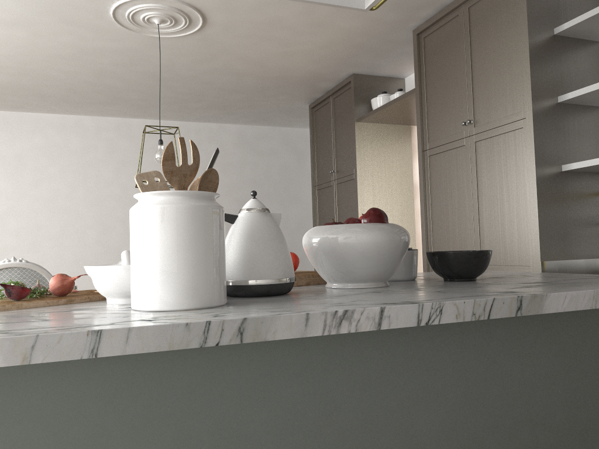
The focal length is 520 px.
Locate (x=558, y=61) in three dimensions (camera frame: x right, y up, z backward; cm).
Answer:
(140, 88, -280)

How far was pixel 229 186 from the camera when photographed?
20.6 feet

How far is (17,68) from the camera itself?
4240mm

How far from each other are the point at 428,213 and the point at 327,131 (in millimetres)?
1921

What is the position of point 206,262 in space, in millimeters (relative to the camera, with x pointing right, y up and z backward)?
(-165, -68, -916)

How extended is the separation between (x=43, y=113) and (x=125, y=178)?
3.51 feet

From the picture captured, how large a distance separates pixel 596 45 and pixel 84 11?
10.1 ft

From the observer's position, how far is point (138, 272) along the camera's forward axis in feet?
2.98

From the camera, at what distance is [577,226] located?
9.14 ft

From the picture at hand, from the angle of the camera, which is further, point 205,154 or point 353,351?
point 205,154

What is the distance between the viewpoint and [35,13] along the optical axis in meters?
3.29

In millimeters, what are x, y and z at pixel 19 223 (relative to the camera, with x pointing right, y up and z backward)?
(-2939, 15, -5436)

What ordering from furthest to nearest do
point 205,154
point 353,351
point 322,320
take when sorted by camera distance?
point 205,154
point 353,351
point 322,320

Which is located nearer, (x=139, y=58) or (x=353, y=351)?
(x=353, y=351)

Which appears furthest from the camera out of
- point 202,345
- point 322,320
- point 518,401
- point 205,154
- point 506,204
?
point 205,154

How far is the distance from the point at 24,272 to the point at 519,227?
8.13 feet

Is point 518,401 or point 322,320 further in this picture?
point 518,401

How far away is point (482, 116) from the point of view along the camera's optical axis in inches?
122

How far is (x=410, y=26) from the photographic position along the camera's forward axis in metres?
3.66

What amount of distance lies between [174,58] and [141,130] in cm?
200

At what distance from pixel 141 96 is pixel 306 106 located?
171 cm

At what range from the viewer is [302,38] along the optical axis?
3.82 meters

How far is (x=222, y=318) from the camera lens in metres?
0.77
